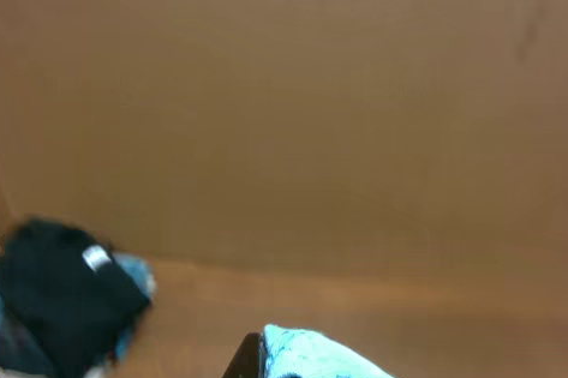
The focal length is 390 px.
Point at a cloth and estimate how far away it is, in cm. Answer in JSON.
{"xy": [70, 293], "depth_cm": 60.8}
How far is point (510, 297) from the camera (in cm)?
93.8
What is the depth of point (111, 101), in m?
0.64
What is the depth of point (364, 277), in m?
0.91
